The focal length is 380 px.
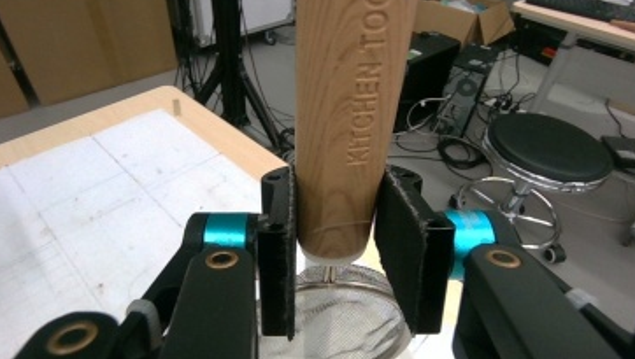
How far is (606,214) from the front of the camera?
1544mm

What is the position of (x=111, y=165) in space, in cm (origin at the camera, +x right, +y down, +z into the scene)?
(-32.0, -2.2, 57.3)

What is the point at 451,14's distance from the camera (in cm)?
239.8

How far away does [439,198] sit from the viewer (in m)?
1.543

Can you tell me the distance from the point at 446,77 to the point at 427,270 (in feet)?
6.258

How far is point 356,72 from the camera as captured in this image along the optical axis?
0.079 metres

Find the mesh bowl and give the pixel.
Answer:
(334,319)

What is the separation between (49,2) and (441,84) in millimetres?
1762

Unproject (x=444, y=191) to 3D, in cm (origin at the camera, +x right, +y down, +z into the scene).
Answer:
(51.3, 5.0, 157.2)

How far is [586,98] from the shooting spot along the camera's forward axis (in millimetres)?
2297

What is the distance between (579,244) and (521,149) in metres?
0.628

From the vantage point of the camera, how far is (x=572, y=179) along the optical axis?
3.188ft

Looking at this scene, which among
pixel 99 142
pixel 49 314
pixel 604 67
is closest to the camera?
pixel 49 314

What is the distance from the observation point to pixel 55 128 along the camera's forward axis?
652 mm

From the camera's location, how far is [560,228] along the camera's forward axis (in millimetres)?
1342

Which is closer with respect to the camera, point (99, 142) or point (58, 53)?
point (99, 142)

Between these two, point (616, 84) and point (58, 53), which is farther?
point (616, 84)

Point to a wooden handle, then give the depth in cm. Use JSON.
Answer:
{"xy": [351, 79], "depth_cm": 8.0}

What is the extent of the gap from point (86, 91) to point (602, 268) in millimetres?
2312
